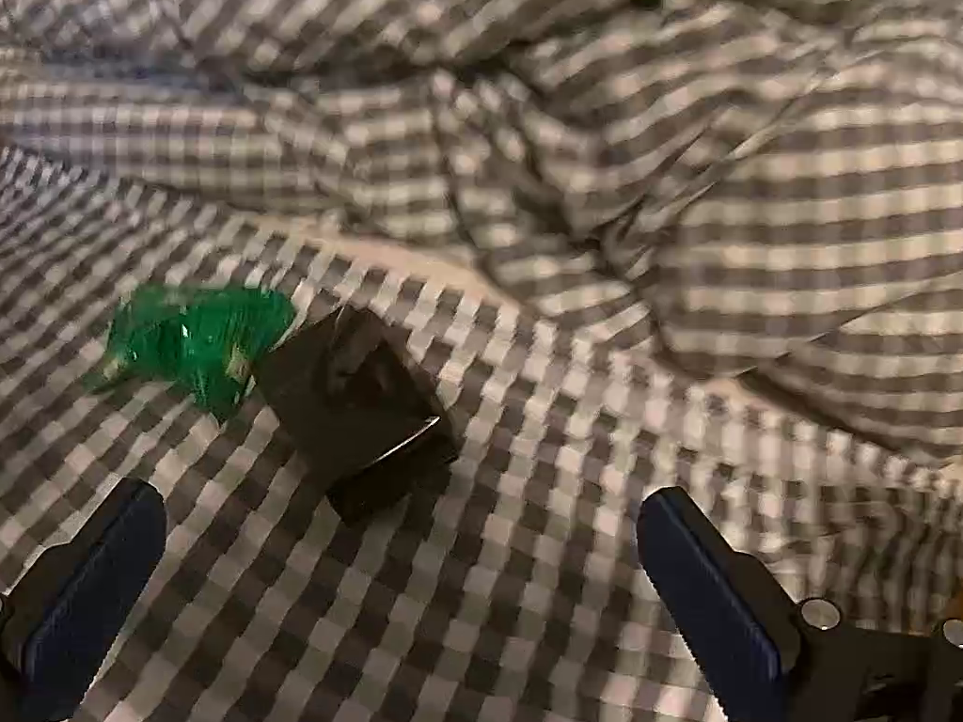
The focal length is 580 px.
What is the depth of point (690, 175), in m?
0.203
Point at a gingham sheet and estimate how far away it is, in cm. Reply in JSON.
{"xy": [569, 0], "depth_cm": 20.0}
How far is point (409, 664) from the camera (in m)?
0.150
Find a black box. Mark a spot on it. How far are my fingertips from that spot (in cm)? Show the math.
Where the fingertips would meet: at (409, 479), depth ≈ 12.9 cm
Black box: at (370, 429), depth ≈ 17.8 cm
Forward = object depth − fingertip depth = 17.8 − 12.9 = 4.9 cm
Right of the fingertips ≈ -1.2 cm
Down from the fingertips ≈ -0.3 cm
Distance = √(forward² + right² + down²) = √(4.9² + (-1.2)² + (-0.3)²) = 5.1 cm
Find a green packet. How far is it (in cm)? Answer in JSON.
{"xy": [203, 339], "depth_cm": 20.2}
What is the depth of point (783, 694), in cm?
5.2
